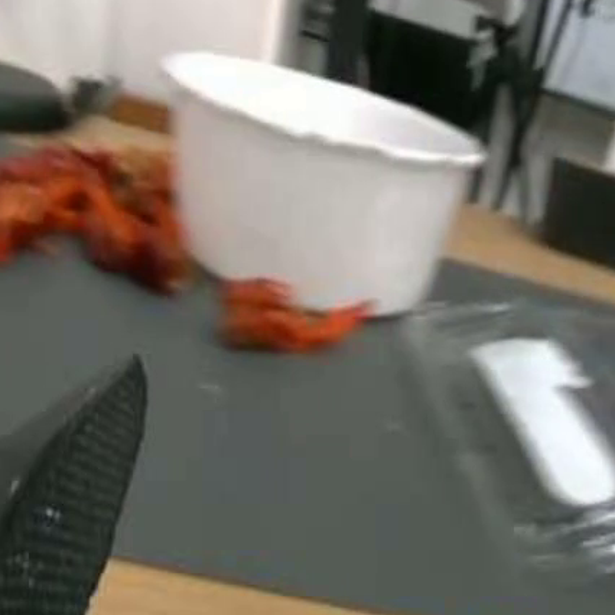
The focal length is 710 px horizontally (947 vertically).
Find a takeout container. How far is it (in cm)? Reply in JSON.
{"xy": [325, 188], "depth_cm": 41.0}
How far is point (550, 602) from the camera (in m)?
0.274
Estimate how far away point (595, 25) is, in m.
2.563
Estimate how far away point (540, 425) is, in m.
0.336
